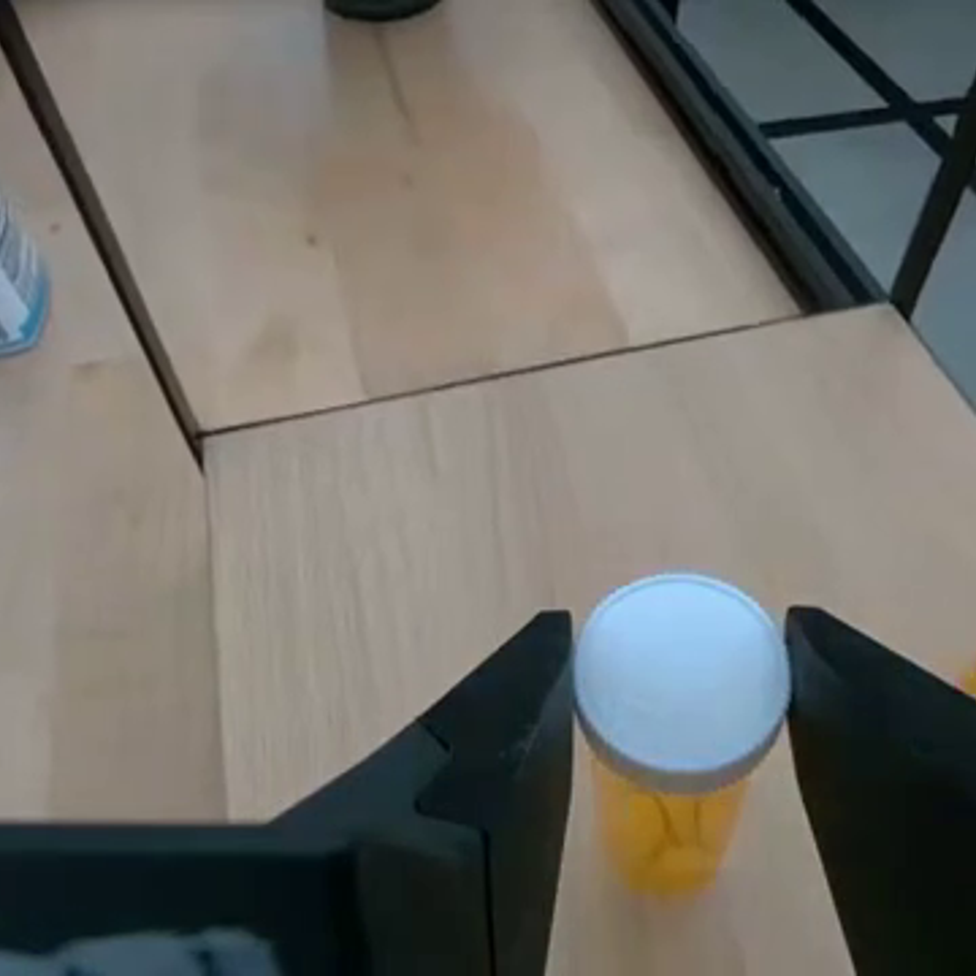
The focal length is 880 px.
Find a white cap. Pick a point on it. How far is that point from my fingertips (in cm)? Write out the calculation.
Where the fingertips would meet: at (675, 645), depth ≈ 10.9 cm
White cap: at (679, 654), depth ≈ 10.1 cm
Forward = object depth - fingertip depth = 10.1 - 10.9 = -0.8 cm
Right of the fingertips ≈ 0.0 cm
Down from the fingertips ≈ 0.0 cm
Straight-line distance = √(forward² + right² + down²) = √((-0.8)² + 0.0² + 0.0²) = 0.8 cm
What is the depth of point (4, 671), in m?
0.229
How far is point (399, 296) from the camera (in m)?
0.323
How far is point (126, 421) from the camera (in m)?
0.283
